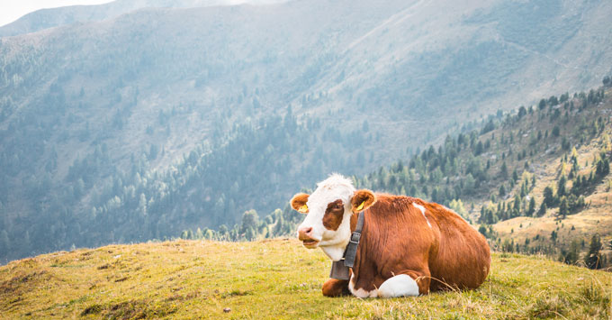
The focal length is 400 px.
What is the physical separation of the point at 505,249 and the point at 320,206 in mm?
15191

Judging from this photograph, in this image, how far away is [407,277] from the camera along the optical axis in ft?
28.1

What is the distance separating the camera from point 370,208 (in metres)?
9.97

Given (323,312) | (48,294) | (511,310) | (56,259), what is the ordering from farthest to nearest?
(56,259), (48,294), (323,312), (511,310)

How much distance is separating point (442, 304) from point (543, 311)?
66.4 inches

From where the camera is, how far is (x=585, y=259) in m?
38.1

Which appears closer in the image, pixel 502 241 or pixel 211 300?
pixel 211 300

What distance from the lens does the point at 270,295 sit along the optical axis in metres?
10.9

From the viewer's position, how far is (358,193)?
8750mm

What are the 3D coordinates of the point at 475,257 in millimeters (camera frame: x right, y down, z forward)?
(4108, 2354, 9766)

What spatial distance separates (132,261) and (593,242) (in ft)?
104

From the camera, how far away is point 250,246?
2308 centimetres

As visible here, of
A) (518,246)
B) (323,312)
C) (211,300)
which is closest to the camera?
(323,312)

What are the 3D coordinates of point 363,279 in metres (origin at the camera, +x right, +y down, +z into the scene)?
(1.29, 2.71, 9.12)

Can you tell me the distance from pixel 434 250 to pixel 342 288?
7.61 ft

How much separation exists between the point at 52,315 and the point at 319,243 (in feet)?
37.0

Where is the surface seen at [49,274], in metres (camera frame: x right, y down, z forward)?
(-12.41, 5.54, 19.55)

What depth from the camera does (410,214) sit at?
974 cm

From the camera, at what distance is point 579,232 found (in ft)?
229

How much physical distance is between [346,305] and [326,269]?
7.08m

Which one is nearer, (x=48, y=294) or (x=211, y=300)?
(x=211, y=300)

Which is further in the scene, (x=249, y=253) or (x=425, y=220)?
(x=249, y=253)

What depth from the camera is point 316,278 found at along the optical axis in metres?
13.1
